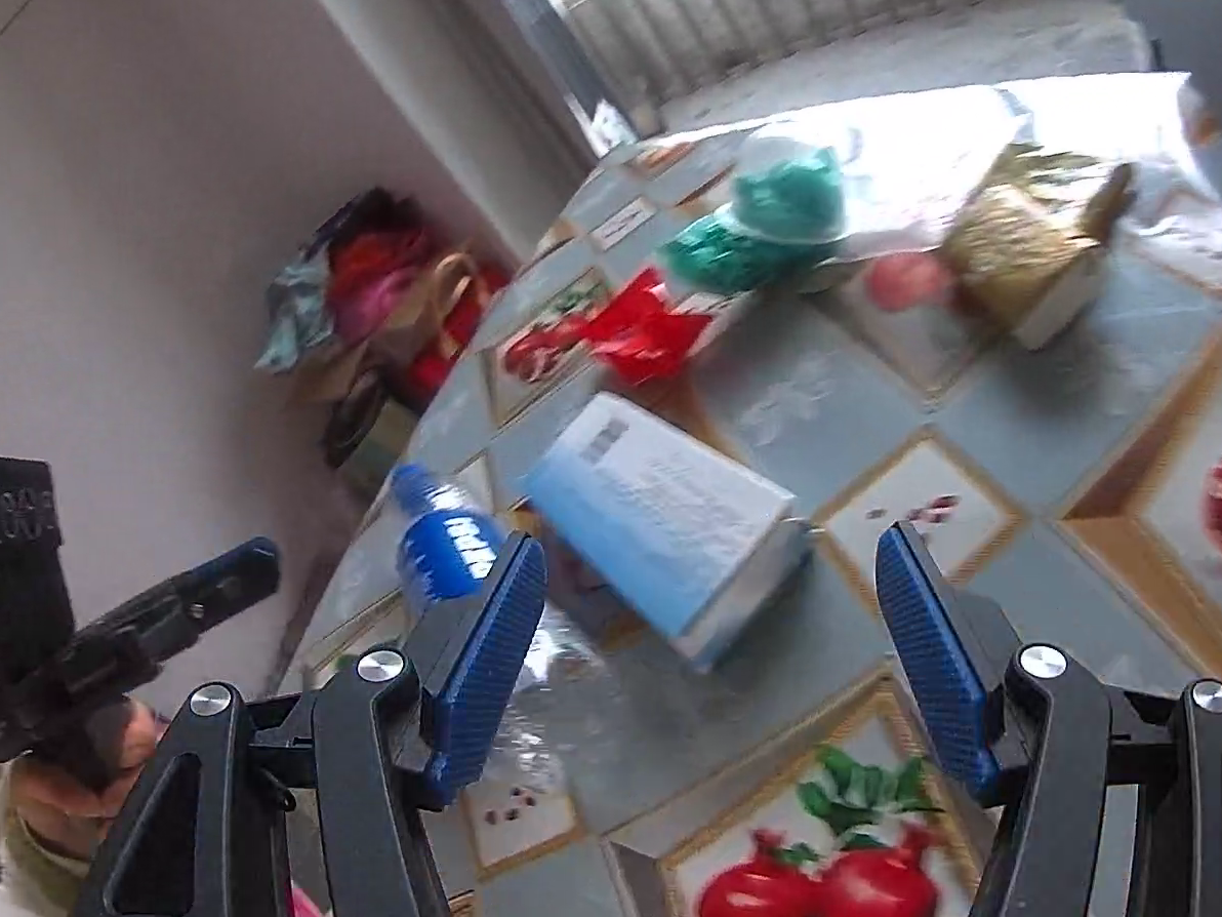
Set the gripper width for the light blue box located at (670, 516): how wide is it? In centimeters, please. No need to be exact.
Just about 7 cm.

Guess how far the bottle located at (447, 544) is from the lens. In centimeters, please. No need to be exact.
27 cm.

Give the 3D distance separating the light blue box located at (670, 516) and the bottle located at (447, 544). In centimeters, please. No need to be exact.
approx 11 cm

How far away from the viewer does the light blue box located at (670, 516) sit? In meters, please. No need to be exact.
Roughly 0.24 m from the viewpoint.

